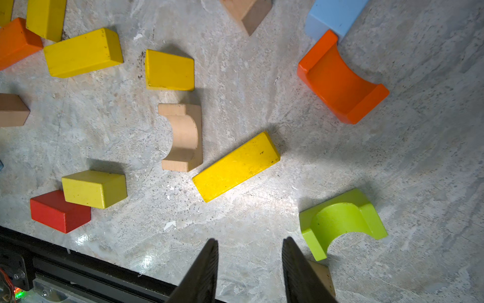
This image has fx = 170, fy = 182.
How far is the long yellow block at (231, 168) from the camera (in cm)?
17.4
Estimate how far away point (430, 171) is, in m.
0.147
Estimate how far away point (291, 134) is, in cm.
16.5
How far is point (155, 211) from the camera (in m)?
0.214
